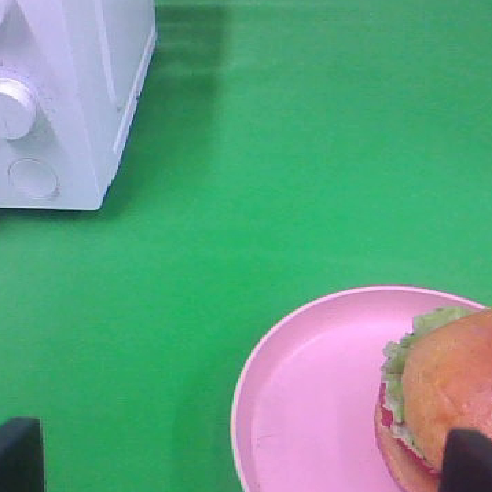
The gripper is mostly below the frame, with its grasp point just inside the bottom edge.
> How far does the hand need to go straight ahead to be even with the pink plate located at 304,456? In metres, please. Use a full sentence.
The fingertips would come level with the pink plate located at 304,456 after a forward move of 0.227 metres.
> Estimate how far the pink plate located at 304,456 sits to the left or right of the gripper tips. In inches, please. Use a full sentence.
To be in line with the pink plate located at 304,456, the fingertips should slide 1.4 inches to the right.
